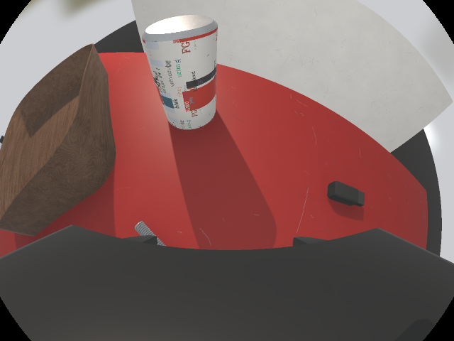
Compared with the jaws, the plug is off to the right.
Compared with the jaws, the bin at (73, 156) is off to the left.
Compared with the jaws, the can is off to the left.
